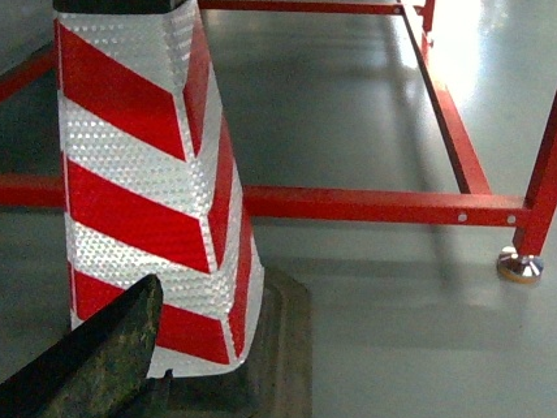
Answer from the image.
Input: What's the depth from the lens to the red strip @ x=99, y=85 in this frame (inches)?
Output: 18.4
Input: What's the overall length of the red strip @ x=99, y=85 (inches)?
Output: 4.8
